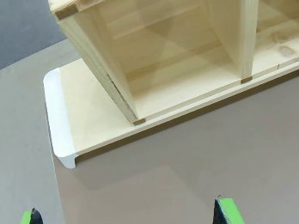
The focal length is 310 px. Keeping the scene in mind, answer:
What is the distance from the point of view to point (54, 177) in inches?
60.29

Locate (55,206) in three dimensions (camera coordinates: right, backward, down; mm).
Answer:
(-470, -1461, 471)

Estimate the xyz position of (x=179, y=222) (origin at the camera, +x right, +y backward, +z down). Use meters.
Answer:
(0.049, -0.482, 0.179)

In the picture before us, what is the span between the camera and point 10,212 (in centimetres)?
150.4

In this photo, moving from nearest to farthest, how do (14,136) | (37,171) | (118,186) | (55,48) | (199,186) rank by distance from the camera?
(199,186)
(118,186)
(37,171)
(14,136)
(55,48)

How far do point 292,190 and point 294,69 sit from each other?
8.06 inches

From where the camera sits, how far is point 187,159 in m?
0.52

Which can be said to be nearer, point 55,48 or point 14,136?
point 14,136

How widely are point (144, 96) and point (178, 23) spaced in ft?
0.53

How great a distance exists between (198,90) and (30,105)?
150.1 centimetres

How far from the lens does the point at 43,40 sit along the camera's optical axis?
1.98 m

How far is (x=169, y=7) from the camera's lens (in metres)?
0.56

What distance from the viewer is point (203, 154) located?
521 mm

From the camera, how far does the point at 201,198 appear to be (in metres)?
0.49

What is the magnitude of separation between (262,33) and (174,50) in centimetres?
16.0

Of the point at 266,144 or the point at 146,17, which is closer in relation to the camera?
the point at 266,144

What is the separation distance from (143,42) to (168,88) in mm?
112

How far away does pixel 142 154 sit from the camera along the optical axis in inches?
21.50

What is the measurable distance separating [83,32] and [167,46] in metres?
0.27

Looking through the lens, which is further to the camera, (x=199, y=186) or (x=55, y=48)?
(x=55, y=48)

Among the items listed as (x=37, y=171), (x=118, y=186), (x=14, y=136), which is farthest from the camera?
(x=14, y=136)

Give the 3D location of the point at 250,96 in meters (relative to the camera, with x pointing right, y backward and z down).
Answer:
(0.183, -0.544, -0.029)

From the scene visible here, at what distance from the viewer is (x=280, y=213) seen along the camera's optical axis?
450 mm
